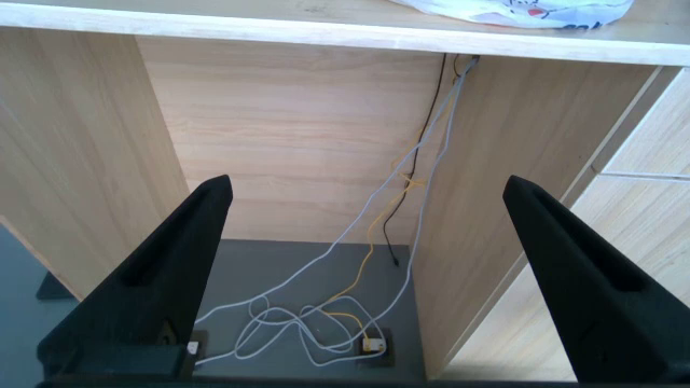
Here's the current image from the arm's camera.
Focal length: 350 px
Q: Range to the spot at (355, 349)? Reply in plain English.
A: It's roughly 1110 millimetres from the lens.
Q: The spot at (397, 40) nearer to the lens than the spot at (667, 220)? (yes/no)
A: Yes
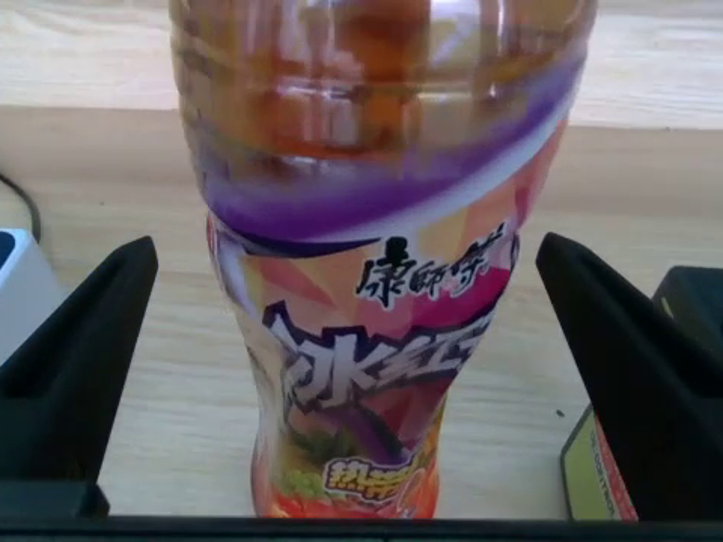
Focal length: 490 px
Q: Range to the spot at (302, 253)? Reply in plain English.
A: It's roughly 64 millimetres from the lens.
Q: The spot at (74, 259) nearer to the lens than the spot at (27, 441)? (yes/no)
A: No
